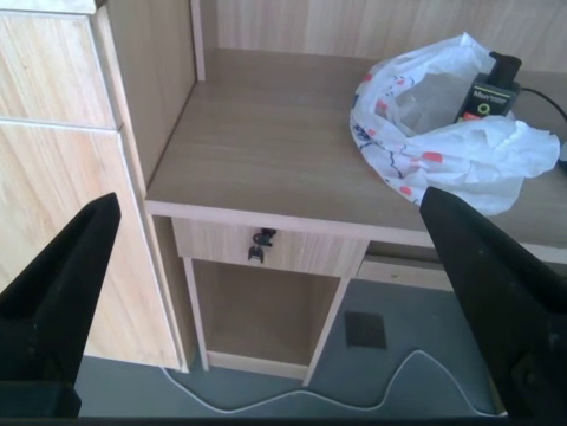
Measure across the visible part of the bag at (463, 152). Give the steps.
Actual span ≈ 27.5 cm
Opposite edges: (390, 59), (508, 208)
Apparent span = √((508 − 390)² + (208 − 59)²) = 190 px
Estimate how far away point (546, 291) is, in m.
0.085
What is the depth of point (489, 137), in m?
0.450
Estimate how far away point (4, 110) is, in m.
0.451
